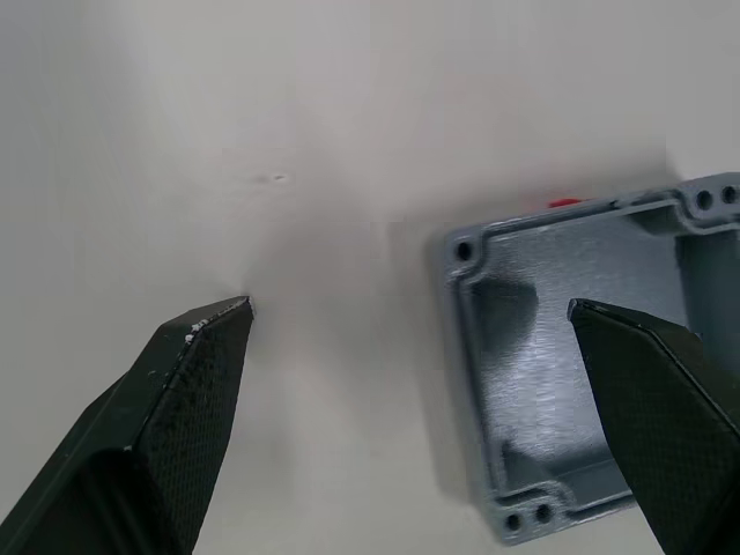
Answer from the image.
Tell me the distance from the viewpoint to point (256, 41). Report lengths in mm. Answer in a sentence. Seen from the camera, point (256, 41) lies at a depth of 105 mm.
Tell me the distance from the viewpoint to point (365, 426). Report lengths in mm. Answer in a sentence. Seen from the camera, point (365, 426) lies at a depth of 110 mm.
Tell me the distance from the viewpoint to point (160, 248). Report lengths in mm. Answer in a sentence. Seen from the camera, point (160, 248) lies at a depth of 102 mm.
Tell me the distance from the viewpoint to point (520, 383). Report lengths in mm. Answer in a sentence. Seen from the camera, point (520, 383) lies at a depth of 114 mm.
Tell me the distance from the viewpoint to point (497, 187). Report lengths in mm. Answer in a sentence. Seen from the camera, point (497, 187) lies at a depth of 114 mm.
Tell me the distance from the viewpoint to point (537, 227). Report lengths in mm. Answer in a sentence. Seen from the camera, point (537, 227) lies at a depth of 105 mm.
